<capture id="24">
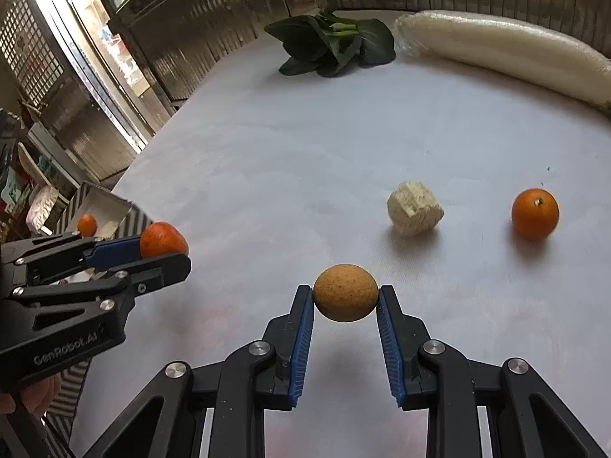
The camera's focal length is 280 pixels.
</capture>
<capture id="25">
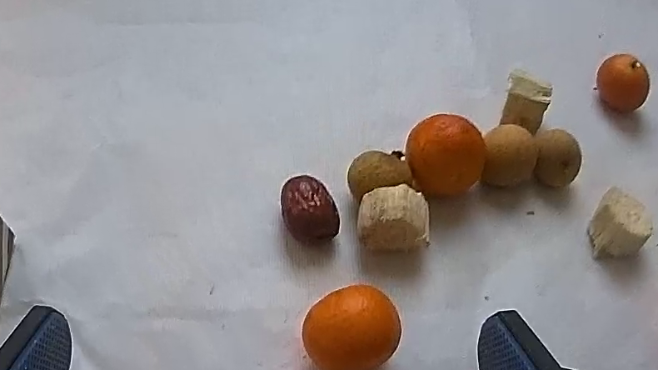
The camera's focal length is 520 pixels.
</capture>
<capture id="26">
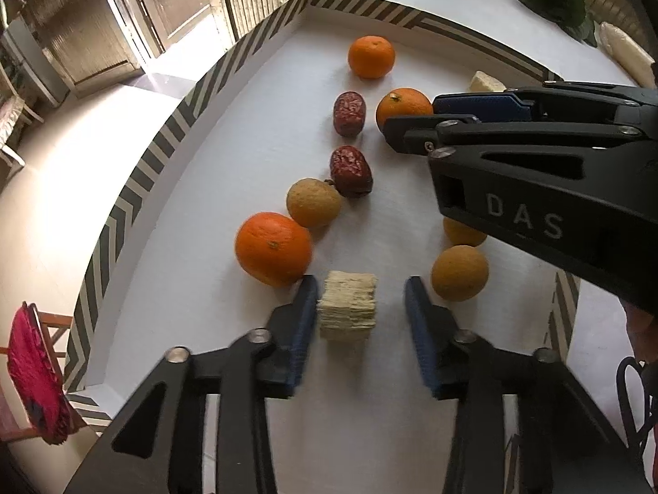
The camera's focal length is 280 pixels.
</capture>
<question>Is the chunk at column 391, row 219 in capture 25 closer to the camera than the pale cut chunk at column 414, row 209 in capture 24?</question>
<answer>no</answer>
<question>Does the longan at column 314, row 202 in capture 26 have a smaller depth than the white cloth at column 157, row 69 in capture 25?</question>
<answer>yes</answer>
